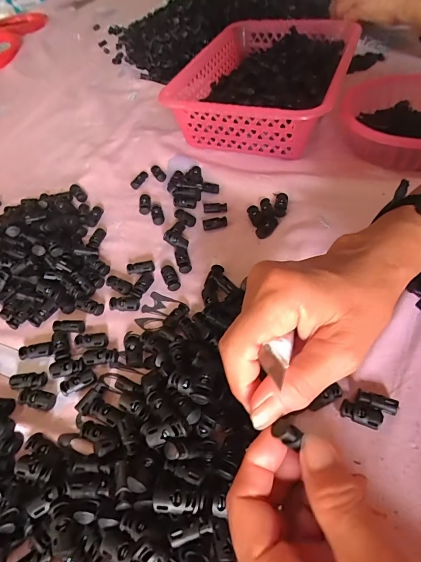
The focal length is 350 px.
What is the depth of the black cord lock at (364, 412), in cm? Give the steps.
Opposite edges: (340, 405), (383, 421)
Actual size ≈ 3.2 cm
Size in the image = √((383 - 340)² + (421 - 405)²) = 46 px
Depth = focal length · actual size / size in the image = 350 · 3.2 / 46 = 24.3 cm
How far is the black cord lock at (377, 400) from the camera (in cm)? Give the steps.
Opposite edges: (356, 394), (398, 409)
Actual size ≈ 3.2 cm
Size in the image = √((398 - 356)² + (409 - 394)²) = 45 px
Depth = focal length · actual size / size in the image = 350 · 3.2 / 45 = 24.9 cm
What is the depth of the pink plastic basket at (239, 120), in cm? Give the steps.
Opposite edges: (160, 92), (339, 91)
Actual size ≈ 26.9 cm
Size in the image = √((339 - 160)² + (92 - 91)²) = 179 px
Depth = focal length · actual size / size in the image = 350 · 26.9 / 179 = 52.6 cm
